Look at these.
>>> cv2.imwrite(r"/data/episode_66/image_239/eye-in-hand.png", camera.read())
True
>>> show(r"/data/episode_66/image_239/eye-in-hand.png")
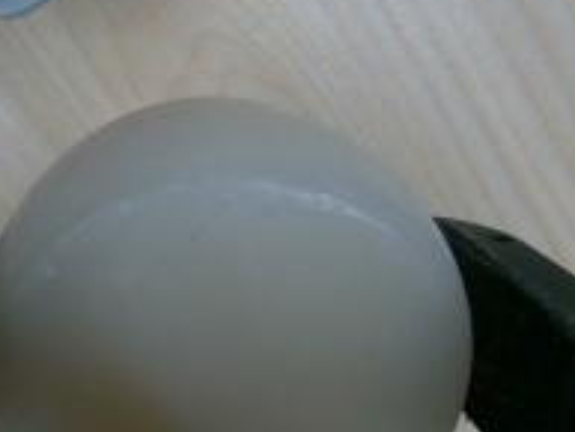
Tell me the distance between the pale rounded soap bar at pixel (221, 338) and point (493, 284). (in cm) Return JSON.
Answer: {"value_cm": 3.6}
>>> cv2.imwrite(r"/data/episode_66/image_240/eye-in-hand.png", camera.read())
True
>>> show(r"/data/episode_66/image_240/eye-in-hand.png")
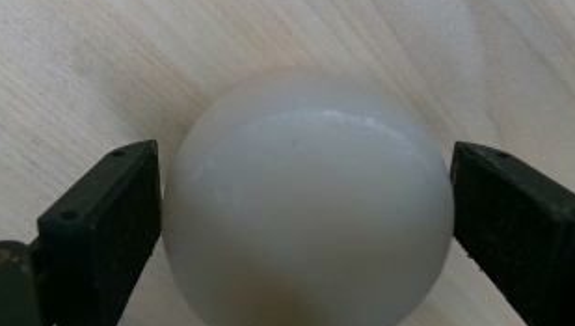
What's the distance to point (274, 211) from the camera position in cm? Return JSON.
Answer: {"value_cm": 7.6}
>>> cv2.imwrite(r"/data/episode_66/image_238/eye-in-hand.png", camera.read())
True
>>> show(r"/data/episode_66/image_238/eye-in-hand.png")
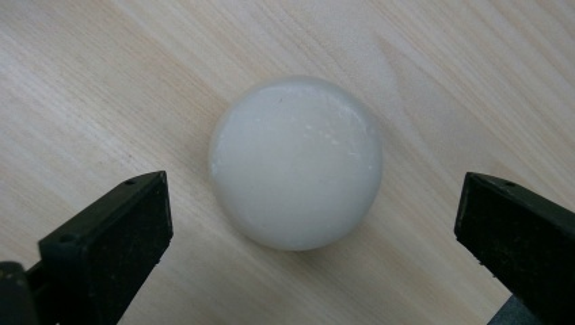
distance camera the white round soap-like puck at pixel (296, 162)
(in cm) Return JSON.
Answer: {"value_cm": 10.2}
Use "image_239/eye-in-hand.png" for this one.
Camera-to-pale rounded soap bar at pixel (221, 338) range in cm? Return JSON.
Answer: {"value_cm": 7.6}
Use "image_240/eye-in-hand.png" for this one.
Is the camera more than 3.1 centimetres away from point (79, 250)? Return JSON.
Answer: {"value": true}
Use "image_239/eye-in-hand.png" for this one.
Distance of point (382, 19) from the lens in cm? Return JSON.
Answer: {"value_cm": 17.9}
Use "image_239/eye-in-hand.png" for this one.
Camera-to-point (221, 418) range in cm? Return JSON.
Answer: {"value_cm": 7.9}
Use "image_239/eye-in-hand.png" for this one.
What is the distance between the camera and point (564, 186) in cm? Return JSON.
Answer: {"value_cm": 21.5}
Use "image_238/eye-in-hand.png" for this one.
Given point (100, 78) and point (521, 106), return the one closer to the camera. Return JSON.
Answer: {"value": "point (100, 78)"}
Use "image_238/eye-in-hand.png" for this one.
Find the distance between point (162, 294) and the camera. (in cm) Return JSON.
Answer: {"value_cm": 13.9}
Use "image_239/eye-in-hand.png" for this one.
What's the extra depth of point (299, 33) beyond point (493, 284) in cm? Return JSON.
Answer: {"value_cm": 8.6}
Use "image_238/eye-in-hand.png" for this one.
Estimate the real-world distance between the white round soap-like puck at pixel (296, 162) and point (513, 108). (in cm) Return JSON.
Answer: {"value_cm": 12.4}
